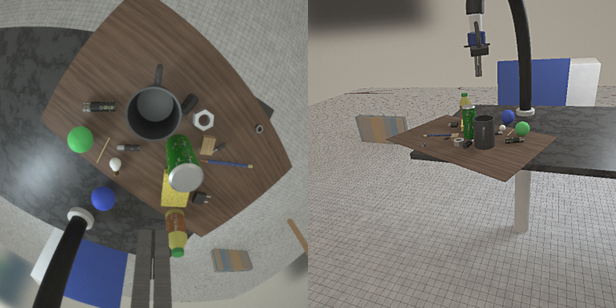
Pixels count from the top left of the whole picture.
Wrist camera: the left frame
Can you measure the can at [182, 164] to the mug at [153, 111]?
Around 144 mm.
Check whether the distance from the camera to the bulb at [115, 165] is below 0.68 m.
yes
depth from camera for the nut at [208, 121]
The depth is 316 mm.
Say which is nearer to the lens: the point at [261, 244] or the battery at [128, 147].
The battery at [128, 147] is the nearer one.
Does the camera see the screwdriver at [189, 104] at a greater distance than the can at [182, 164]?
yes
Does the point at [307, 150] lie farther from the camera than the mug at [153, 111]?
yes
